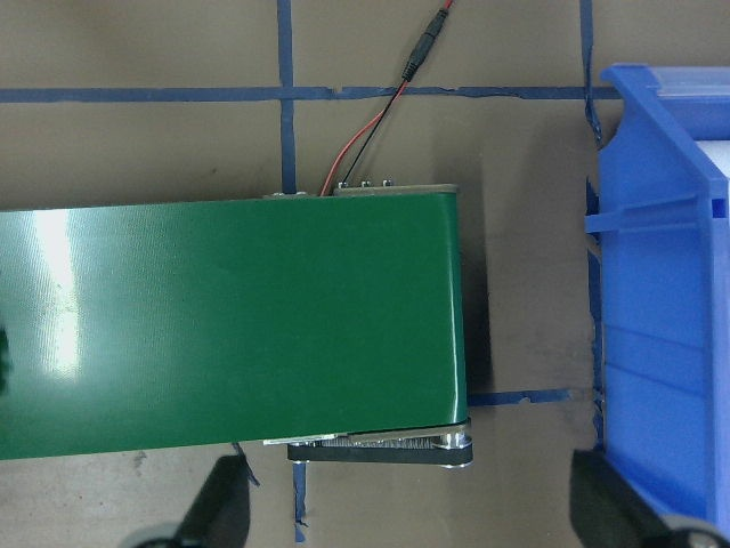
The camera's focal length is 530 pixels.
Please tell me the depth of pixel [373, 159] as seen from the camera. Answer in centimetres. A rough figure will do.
40 cm
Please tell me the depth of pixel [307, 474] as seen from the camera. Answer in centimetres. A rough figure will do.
41 cm
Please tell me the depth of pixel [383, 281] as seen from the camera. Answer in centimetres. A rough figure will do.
34 cm
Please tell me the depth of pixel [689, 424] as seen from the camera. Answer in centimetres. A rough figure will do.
32 cm
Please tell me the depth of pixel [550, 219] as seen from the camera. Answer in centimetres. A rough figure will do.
42 cm
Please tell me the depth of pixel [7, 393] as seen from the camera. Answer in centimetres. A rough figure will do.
32 cm
